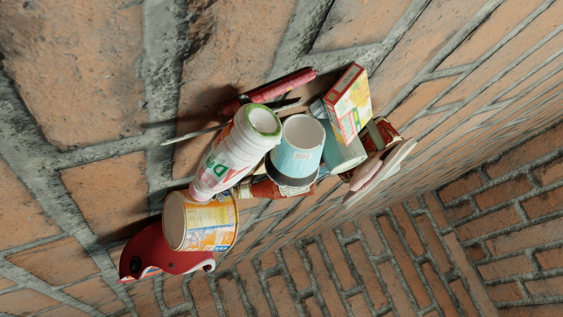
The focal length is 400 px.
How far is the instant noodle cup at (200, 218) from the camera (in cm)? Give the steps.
Opposite edges: (161, 220), (238, 220)
Real size ~ 16.0 cm
Apparent size = 238 - 161 = 77 px
Depth = focal length * real size / apparent size = 400 * 16.0 / 77 = 83.1 cm
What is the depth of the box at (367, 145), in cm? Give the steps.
Opposite edges: (338, 175), (395, 129)
Real size ~ 17.4 cm
Apparent size = sqrt((395 - 338)**2 + (175 - 129)**2) = 73 px
Depth = focal length * real size / apparent size = 400 * 17.4 / 73 = 95.3 cm
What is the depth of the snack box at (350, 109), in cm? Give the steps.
Opposite edges: (355, 63), (346, 146)
Real size ~ 13.9 cm
Apparent size = sqrt((355 - 346)**2 + (146 - 63)**2) = 83 px
Depth = focal length * real size / apparent size = 400 * 13.9 / 83 = 67.0 cm
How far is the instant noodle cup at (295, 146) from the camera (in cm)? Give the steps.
Opposite edges: (296, 113), (296, 187)
Real size ~ 13.4 cm
Apparent size = 187 - 113 = 74 px
Depth = focal length * real size / apparent size = 400 * 13.4 / 74 = 72.4 cm
